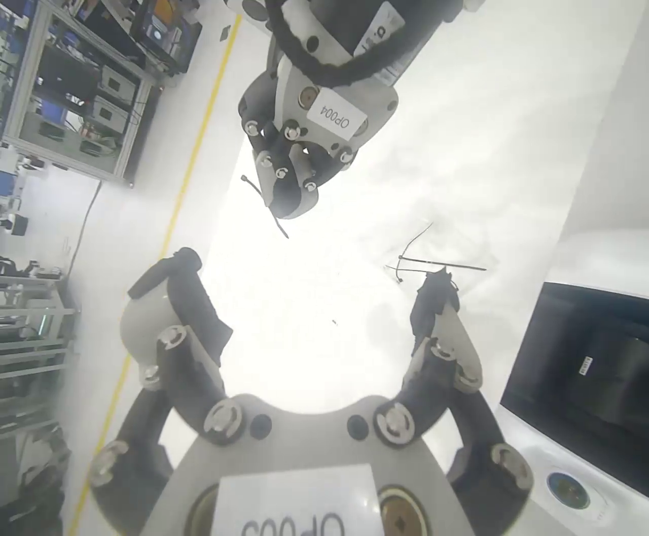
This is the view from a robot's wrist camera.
The distance from the camera to the spot at column 232, row 260 is 0.515 m.
The z-distance from the camera to the spot at column 230, row 383 is 0.457 m.
The spot at column 448, row 132 has a depth from the camera of 0.310 m.
The distance between the camera and the spot at column 78, row 449 comes out to 2.365 m.
